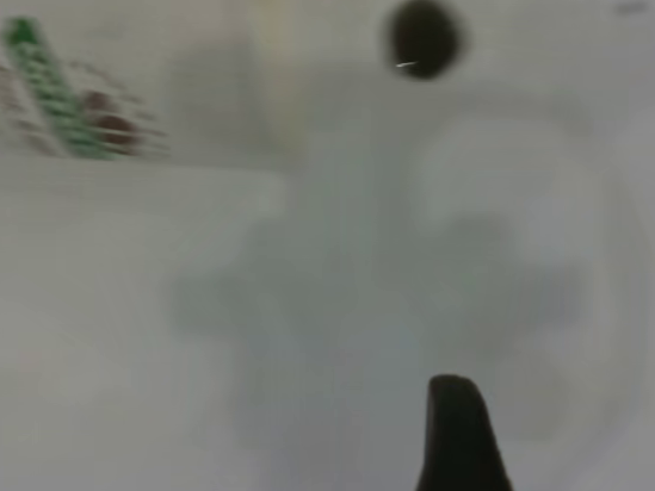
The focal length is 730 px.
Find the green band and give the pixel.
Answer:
(55, 94)

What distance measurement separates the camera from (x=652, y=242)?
30.3cm

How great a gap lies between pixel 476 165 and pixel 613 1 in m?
0.08

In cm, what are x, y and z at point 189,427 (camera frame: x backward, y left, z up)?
(-30.4, 5.8, -7.6)

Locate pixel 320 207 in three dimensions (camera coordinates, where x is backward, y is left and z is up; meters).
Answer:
(-0.293, 0.003, 0.015)

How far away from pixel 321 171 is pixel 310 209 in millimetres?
16

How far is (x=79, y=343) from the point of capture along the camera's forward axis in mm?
297

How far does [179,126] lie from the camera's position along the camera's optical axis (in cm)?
28.7

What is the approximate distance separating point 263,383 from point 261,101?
0.12 m

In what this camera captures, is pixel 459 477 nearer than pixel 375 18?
Yes

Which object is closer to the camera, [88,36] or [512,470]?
[88,36]

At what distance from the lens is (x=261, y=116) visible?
0.29m

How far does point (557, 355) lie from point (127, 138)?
0.645 ft

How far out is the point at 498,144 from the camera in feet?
0.96

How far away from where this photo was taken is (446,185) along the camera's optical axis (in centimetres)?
29.5

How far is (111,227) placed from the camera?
29.1 cm

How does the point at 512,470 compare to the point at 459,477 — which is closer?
the point at 459,477

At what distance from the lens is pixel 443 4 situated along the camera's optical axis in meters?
0.28

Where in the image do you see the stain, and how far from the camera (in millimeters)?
(424,37), 286 millimeters
